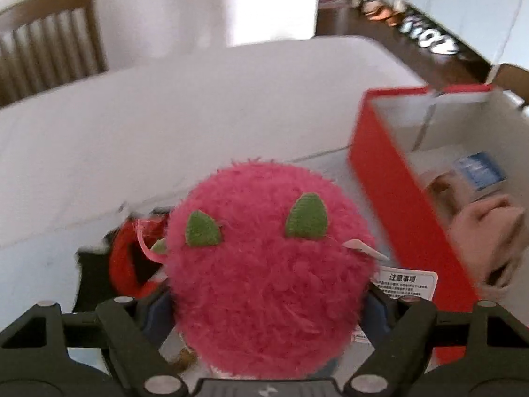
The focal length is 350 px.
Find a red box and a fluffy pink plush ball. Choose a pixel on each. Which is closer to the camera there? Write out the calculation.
Red box: pixel (407, 194), depth ≈ 29.2 cm
Fluffy pink plush ball: pixel (270, 269), depth ≈ 10.8 cm
Depths: 10.8 < 29.2
Answer: fluffy pink plush ball
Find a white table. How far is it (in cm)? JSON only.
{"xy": [82, 166], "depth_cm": 41.3}
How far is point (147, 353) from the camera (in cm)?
7.0
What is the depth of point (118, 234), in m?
0.318
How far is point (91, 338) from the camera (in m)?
0.084
